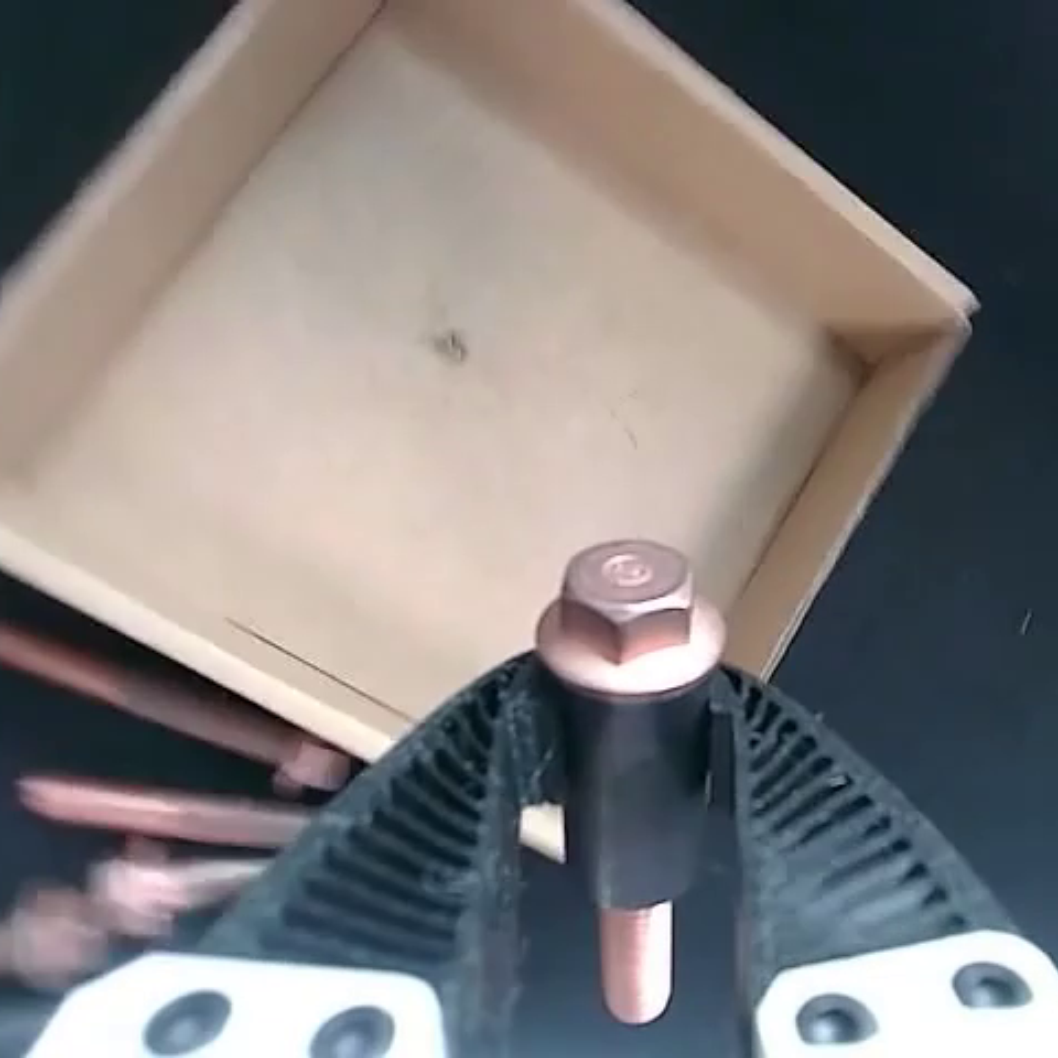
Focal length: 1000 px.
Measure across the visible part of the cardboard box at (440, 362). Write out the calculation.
True span ≈ 17.3 cm
Endpoints: (105, 165), (821, 586)
Span in the image = √((821 − 105)² + (586 − 165)²) = 831 px
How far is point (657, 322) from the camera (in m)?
0.26
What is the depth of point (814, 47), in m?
0.28
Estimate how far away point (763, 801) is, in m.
0.10
